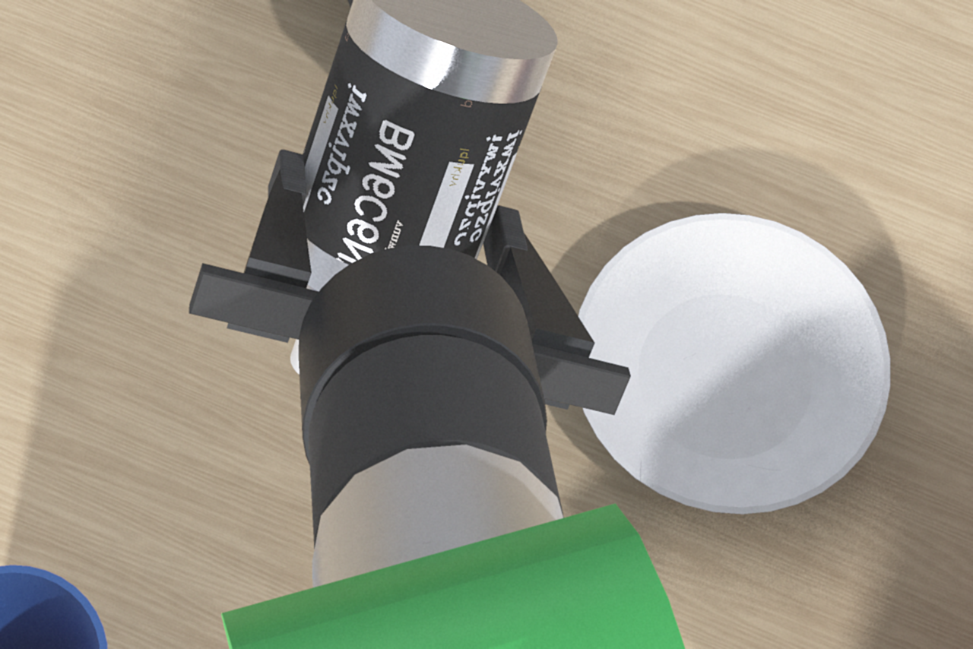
Length of the straight line joining the bottle at (419,127) and the plate at (736,362)? Reply in plain English. Around 0.376 m.
Length of the straight line joining the spot at pixel (756,500) and the spot at pixel (340,20)? Reply in plain English. Around 0.303 m.
Length of the straight line joining the spot at pixel (734,520) and the spot at pixel (717,563)? Reply in plain English. Around 0.021 m.
Length of the straight line joining the spot at pixel (93,640) and the spot at pixel (781,352)? Reply in plain English. Around 0.337 m.
Estimate the camera's range to the spot at pixel (734,520). Reply in plain English. Roughly 1.020 m from the viewpoint.
The spot at pixel (756,500) or the bottle at (419,127): which one is nearer the camera? Reply in plain English. That's the bottle at (419,127).
Tell me if the plate at (736,362) is beyond 0.49 m from the camera. Yes
